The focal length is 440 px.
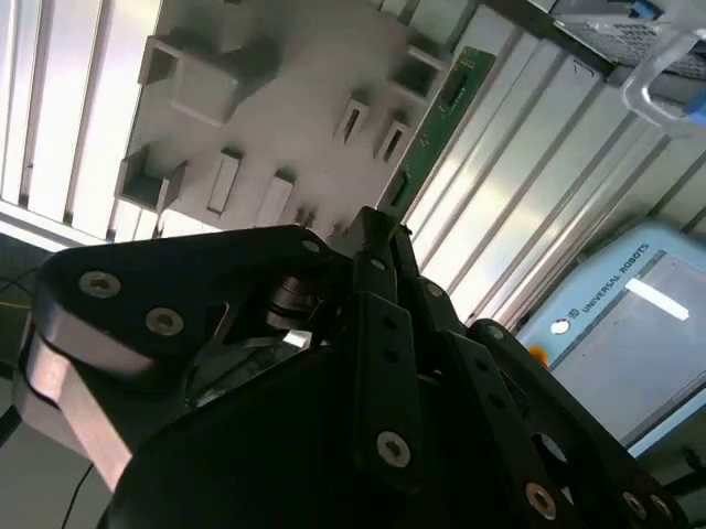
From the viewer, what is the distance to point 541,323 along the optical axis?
413 mm

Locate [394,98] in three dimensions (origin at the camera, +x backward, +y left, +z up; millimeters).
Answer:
(-338, -33, 126)

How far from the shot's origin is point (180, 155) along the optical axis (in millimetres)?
363

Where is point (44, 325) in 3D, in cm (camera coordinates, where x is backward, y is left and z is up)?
(-7.0, 5.0, -1.0)

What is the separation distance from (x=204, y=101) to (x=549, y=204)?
0.30 m

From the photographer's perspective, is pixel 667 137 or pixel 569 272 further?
pixel 569 272

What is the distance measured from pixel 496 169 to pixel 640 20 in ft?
0.57

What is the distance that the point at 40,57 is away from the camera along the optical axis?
33.3 cm

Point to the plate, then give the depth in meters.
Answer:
(277,99), 0.339 meters

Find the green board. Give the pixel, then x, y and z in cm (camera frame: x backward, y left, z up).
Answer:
(436, 116), at (-16.2, -3.1, 5.4)

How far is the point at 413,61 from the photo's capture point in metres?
0.31

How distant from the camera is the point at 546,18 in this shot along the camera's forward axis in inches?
11.94

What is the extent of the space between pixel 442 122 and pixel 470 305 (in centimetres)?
31.3

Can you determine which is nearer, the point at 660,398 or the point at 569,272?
the point at 569,272

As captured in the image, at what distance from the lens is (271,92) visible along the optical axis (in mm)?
336

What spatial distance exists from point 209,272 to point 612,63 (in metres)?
0.36

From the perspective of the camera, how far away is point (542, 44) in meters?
0.32

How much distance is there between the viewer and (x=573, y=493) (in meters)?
0.09

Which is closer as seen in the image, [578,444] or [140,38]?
[578,444]
